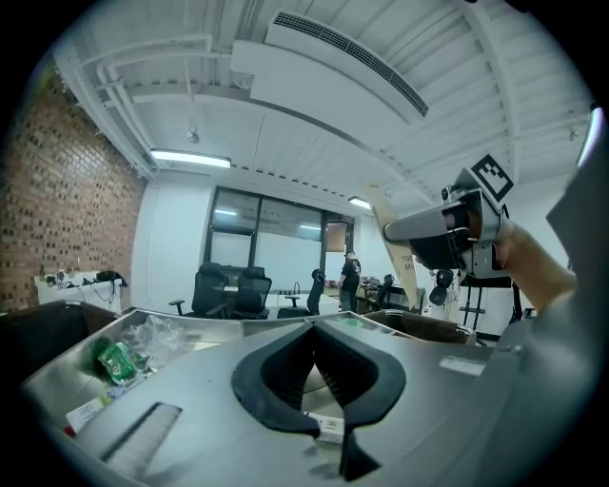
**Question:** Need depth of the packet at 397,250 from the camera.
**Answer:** approximately 0.5 ft

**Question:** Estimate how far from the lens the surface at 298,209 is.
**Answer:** approximately 10.5 ft

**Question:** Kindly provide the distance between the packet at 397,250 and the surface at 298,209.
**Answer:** approximately 10.4 ft

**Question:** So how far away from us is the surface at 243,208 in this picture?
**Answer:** approximately 9.0 ft

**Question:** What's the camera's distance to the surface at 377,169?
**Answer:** approximately 6.8 ft

